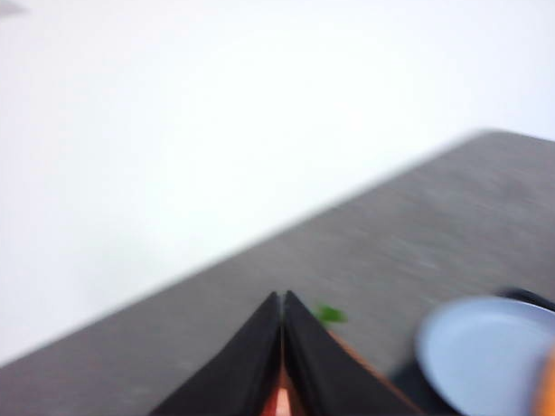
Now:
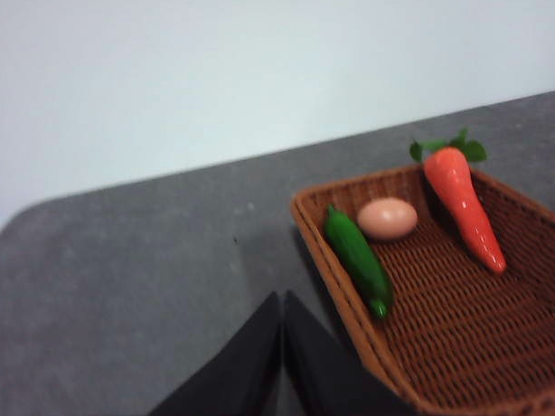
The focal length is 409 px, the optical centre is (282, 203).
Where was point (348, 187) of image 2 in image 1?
hidden
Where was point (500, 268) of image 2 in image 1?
out of view
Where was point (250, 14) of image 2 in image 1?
[101, 179]
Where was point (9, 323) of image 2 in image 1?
out of view
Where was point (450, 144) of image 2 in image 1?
hidden
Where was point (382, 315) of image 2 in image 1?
out of view
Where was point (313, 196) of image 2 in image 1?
hidden
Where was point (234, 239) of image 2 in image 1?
out of view
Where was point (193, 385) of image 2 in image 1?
on the gripper
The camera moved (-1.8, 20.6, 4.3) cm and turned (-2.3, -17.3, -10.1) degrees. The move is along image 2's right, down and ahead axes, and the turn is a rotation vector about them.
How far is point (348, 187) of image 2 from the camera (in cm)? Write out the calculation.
Same point in image 1: hidden, so can't triangulate
Estimated depth ≈ 44.8 cm
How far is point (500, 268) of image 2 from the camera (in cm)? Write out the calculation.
Same point in image 1: out of view, so can't triangulate
Estimated depth ≈ 34.6 cm
